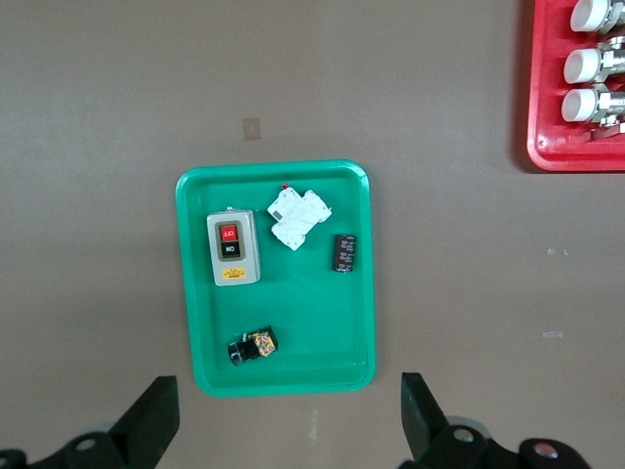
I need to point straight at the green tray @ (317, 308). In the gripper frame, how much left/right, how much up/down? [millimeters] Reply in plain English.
The sideways and vertical offset from the gripper's axis to the green tray @ (317, 308) is 13 mm right and 76 mm down.
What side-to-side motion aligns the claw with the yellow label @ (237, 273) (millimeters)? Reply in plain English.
The lateral offset of the yellow label @ (237, 273) from the gripper fingertips is 94 mm left.
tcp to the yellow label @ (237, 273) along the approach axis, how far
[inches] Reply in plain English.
For the fingertips to be even with the yellow label @ (237, 273), the arm must advance 13 in.
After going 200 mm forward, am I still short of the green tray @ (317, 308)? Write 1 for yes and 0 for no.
1
